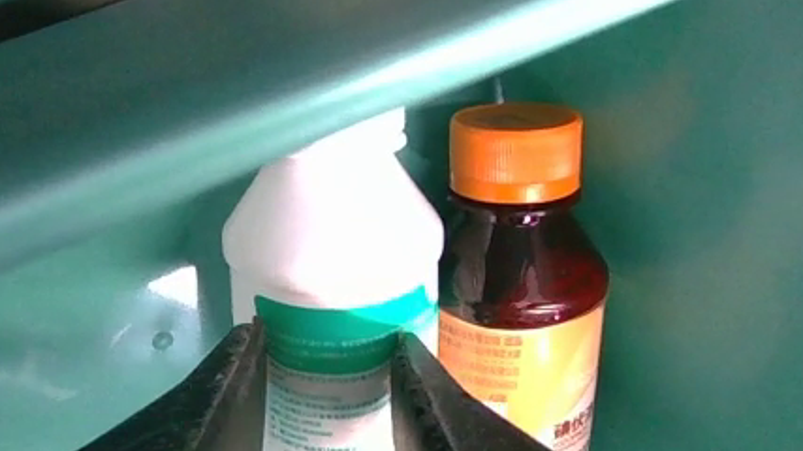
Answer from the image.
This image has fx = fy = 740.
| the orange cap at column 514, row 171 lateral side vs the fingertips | Right. |
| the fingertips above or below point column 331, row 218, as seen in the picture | Below. |
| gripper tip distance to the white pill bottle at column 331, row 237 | 3 cm. |
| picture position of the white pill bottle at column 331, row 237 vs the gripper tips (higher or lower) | Higher. |
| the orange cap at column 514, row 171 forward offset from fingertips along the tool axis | 3 cm. |
